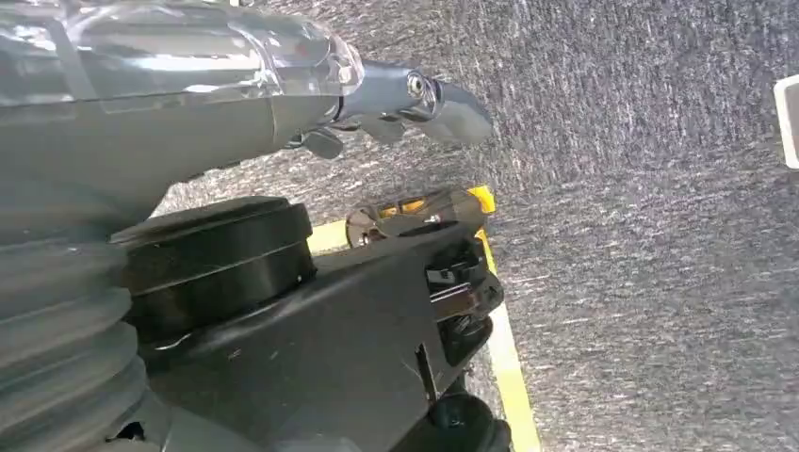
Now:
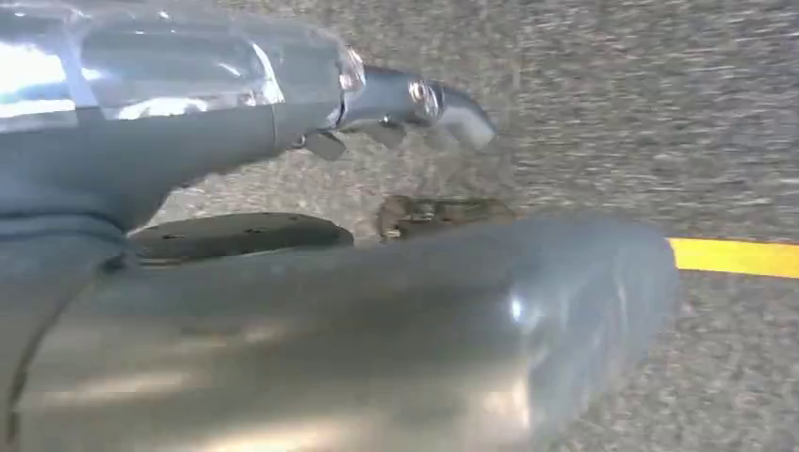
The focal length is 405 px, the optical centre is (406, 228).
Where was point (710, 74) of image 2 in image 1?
[591, 42]
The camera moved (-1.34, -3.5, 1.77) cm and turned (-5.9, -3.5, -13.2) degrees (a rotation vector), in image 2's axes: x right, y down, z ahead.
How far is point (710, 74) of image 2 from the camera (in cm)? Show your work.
In image 1: (591, 42)
Lens distortion: small
With the camera's turn undone = (591, 42) rotated by (5.9, 3.5, 13.2) degrees = (678, 37)
Disparity in y = 37 - 74 = -37 px
Pixels from centre = 37 - 228 = -191 px
Depth = (focal length * move down - pixels from centre * move ahead) / disparity = (405 * (-3.5) - (-191) * 1.77) / (-37) = (-1417.5 - (-338.07)) / (-37) = -1079.43 / (-37) = 29.2 cm
